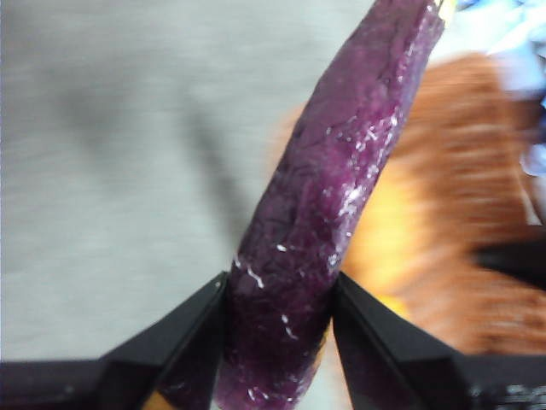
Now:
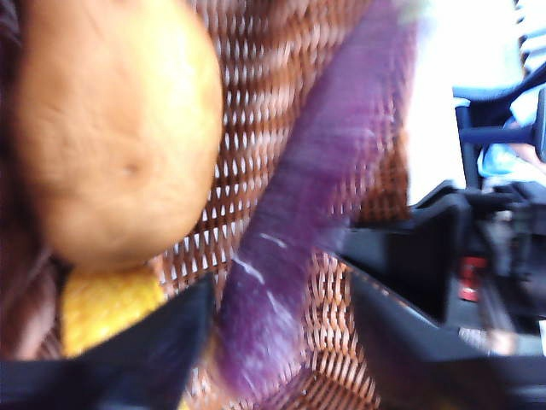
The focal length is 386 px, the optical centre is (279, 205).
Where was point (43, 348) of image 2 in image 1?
on the gripper
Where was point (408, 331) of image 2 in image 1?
on the gripper
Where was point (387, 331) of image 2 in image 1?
on the gripper
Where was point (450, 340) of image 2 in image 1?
on the gripper
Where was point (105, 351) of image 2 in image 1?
on the gripper
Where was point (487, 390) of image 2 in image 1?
on the gripper
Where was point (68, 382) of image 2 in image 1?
on the gripper
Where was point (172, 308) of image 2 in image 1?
on the gripper
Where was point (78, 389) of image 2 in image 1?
on the gripper
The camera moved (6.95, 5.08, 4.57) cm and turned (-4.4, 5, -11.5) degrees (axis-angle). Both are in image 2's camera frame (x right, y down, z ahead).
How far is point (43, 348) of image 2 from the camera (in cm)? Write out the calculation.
Match in image 1: it moves with the camera, so can't triangulate
Depth ≈ 8.3 cm
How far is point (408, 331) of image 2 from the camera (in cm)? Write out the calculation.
Match in image 1: it moves with the camera, so can't triangulate
Depth ≈ 11.0 cm
